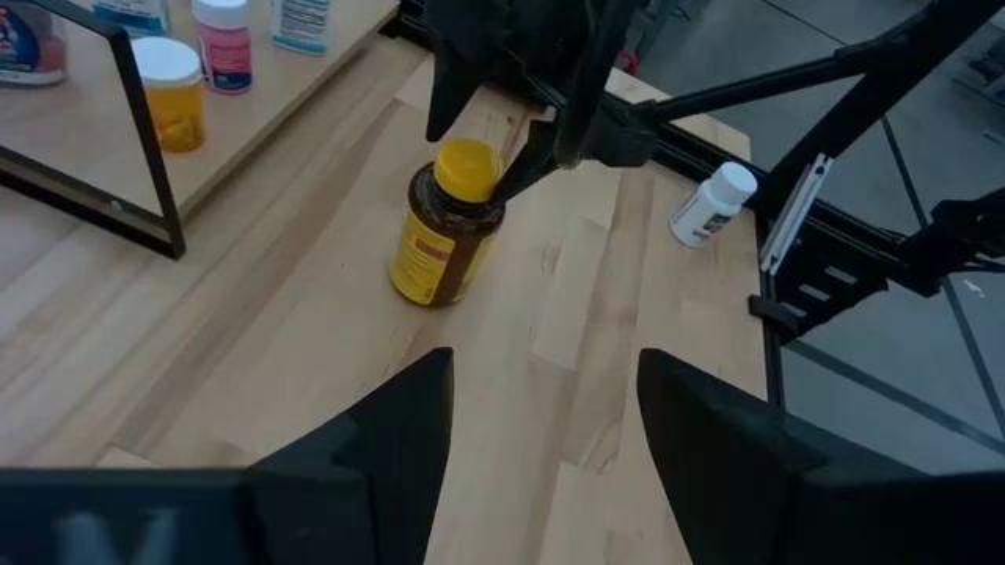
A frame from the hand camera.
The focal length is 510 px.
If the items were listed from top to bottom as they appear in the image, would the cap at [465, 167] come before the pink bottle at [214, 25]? no
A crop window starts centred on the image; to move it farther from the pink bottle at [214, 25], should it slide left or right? right
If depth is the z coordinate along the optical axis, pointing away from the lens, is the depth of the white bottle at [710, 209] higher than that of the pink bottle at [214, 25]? yes
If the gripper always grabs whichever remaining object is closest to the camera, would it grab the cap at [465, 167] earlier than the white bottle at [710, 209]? yes
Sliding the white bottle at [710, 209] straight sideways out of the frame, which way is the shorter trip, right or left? right
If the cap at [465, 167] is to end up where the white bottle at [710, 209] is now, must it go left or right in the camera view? right
